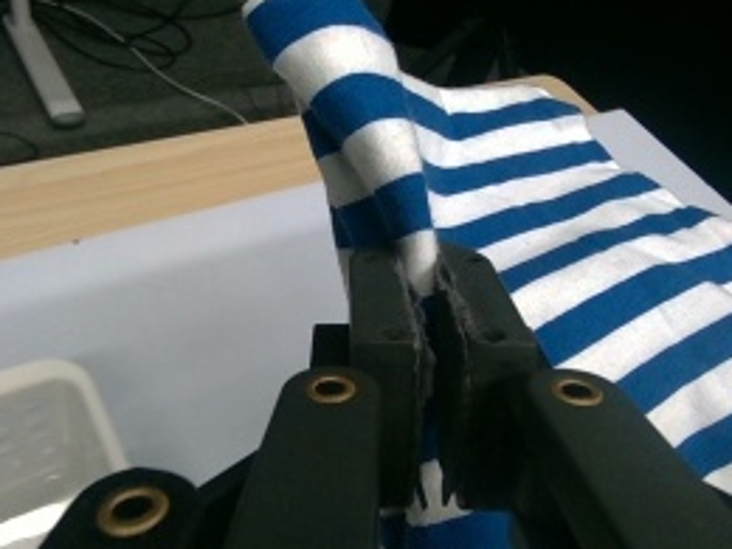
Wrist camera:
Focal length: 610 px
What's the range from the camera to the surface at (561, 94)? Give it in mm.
720 mm.
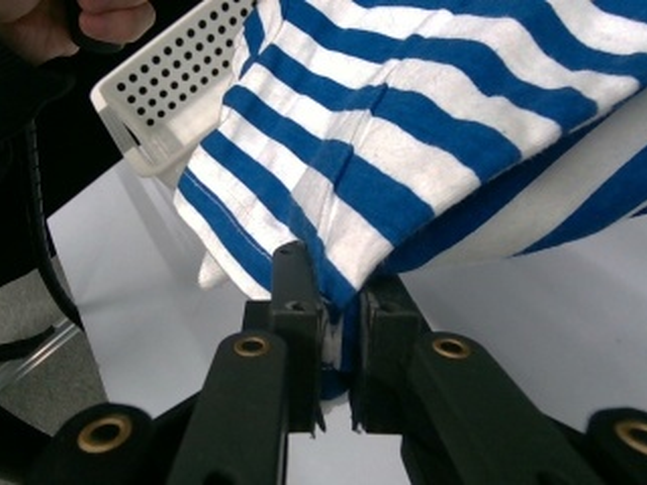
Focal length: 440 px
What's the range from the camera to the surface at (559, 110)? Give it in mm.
85 mm.
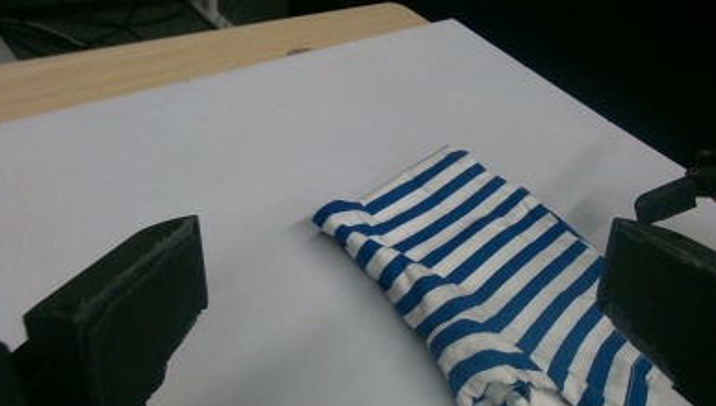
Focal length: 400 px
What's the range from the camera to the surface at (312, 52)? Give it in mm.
416 mm.
